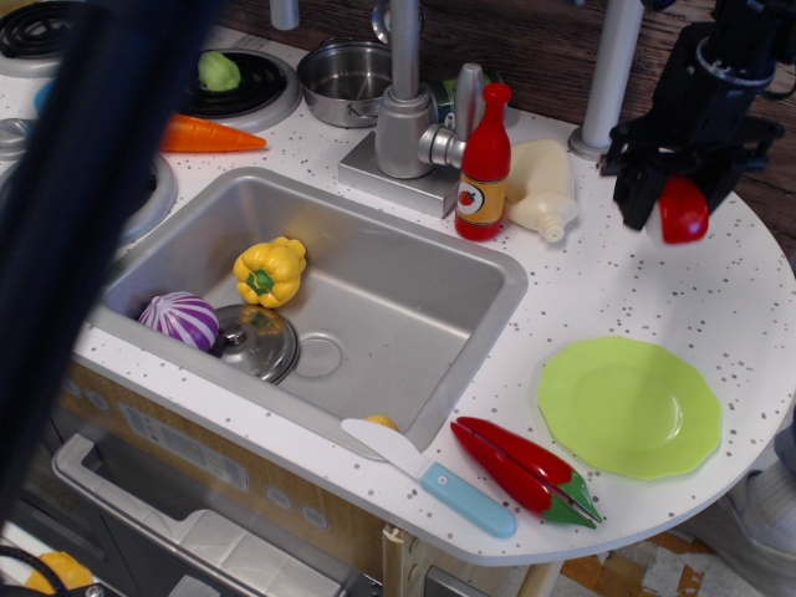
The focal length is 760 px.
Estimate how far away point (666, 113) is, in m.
0.420
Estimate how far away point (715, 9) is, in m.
0.374
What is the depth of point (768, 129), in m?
0.420
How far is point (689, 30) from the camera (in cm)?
39.5
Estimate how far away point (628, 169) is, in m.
0.420
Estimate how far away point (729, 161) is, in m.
0.425
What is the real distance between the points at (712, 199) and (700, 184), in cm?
1.3
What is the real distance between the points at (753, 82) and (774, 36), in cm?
2.3
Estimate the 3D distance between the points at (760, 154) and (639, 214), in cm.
7.5
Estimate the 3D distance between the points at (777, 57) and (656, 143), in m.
0.069
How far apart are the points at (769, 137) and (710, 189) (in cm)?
4.1
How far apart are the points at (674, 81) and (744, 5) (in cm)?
6.1
